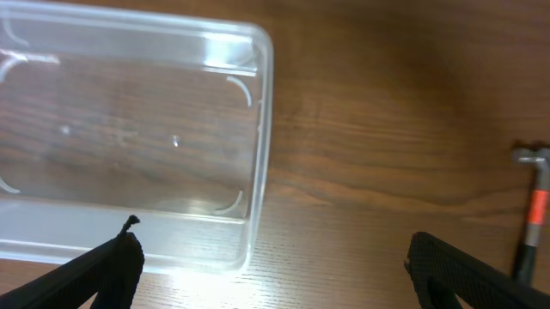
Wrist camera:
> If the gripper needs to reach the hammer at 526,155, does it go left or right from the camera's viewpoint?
right
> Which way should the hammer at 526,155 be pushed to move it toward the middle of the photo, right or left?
left
